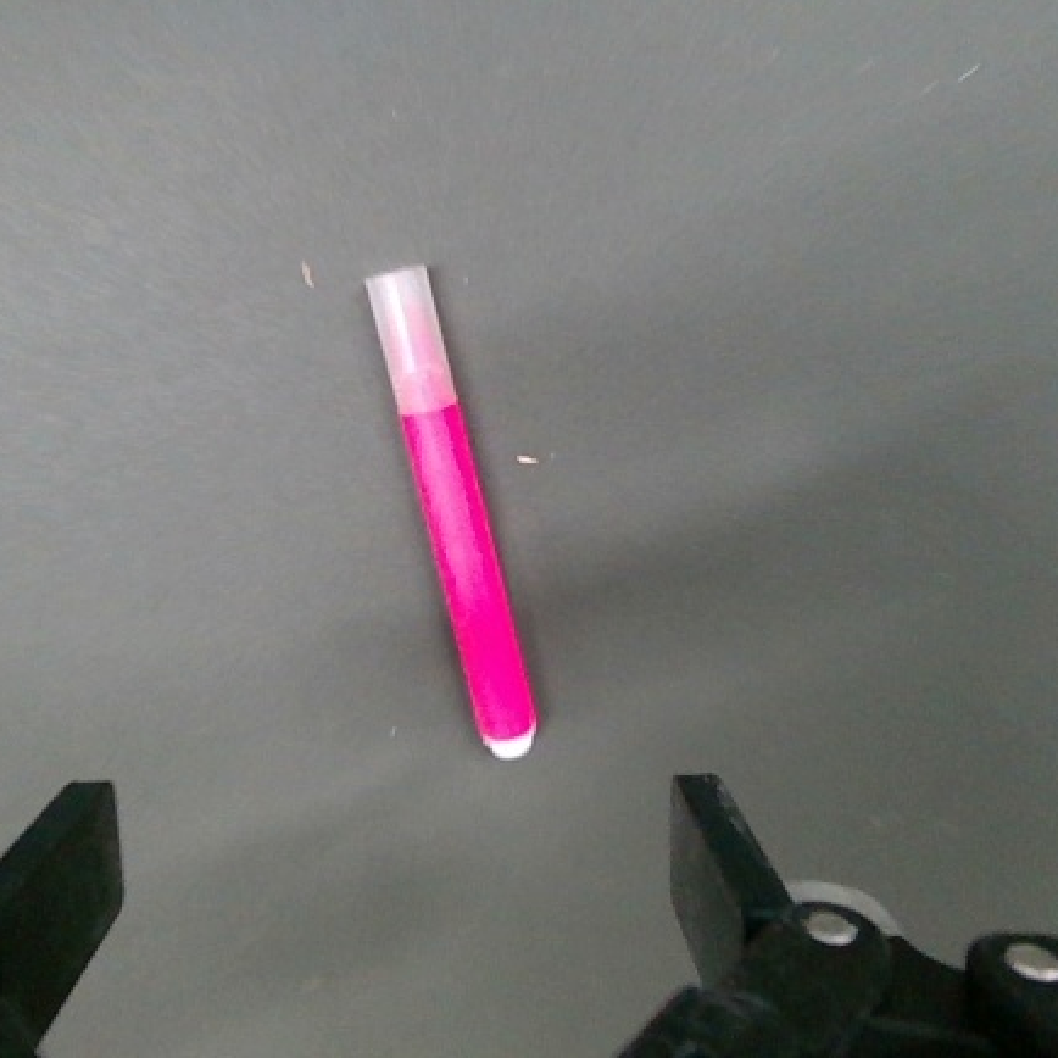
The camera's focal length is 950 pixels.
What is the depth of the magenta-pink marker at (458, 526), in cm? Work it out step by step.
Real size ≈ 13.8 cm
Endpoints: (394, 271), (516, 756)
Apparent size = √((516 - 394)² + (756 - 271)²) = 500 px
Depth = focal length × real size / apparent size = 950 × 13.8 / 500 = 26.2 cm
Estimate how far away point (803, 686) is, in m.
0.274
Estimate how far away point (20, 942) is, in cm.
11.9
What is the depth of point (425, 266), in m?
0.249
